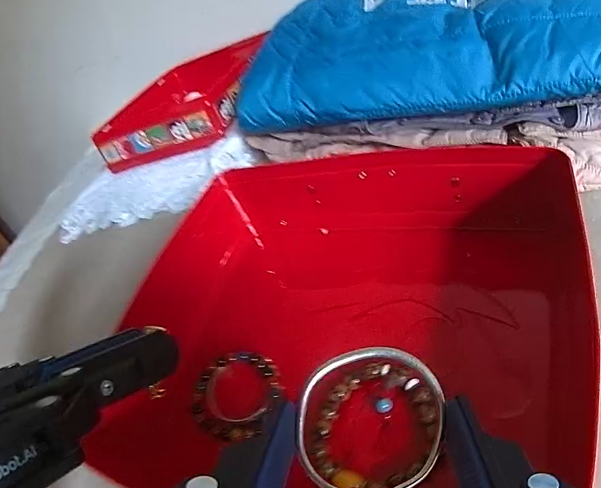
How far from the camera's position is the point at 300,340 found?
26.2cm

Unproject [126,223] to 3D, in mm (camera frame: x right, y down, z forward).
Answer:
(-213, -29, 484)

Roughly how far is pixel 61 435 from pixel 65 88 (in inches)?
38.23

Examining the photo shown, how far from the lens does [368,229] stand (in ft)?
1.018

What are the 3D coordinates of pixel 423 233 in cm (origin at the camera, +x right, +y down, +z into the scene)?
(8.6, -0.8, 28.7)

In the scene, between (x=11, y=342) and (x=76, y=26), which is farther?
(x=76, y=26)

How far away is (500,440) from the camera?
80 millimetres

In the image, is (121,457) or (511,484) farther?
(121,457)

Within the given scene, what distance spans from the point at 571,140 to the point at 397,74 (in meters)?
0.147

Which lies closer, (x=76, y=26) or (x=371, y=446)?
(x=371, y=446)

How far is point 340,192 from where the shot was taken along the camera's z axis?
0.296 m

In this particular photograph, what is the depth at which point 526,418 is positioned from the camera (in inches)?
6.70

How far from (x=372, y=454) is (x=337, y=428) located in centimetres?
2.6

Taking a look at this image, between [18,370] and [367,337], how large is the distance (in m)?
0.193

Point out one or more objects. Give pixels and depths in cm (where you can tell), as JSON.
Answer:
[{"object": "folded blue jacket", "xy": [479, 44], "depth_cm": 29.1}, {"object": "silver bangle", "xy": [317, 399]}]

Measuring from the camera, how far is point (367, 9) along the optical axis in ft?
1.235

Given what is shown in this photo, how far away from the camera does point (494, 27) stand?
282mm

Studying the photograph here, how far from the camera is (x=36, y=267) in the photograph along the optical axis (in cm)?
53.8
